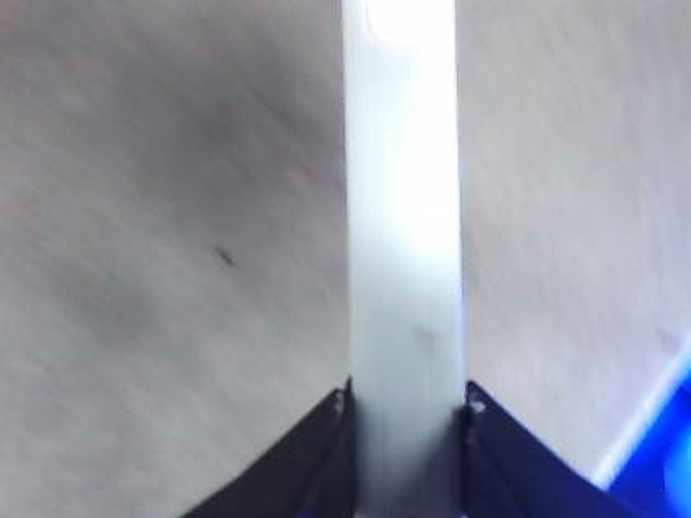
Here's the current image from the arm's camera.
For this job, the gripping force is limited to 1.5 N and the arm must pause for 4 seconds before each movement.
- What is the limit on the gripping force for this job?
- The gripping force is limited to 1.5 N.
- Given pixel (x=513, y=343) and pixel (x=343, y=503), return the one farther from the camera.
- Pixel (x=513, y=343)
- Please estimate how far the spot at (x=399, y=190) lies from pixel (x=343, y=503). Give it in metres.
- 0.050 meters
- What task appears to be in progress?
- Gripping or moving a long, pale object.
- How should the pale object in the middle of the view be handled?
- It should be held securely with moderate force, because its smooth surface may slip.
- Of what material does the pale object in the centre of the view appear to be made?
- It appears to be made of plastic.
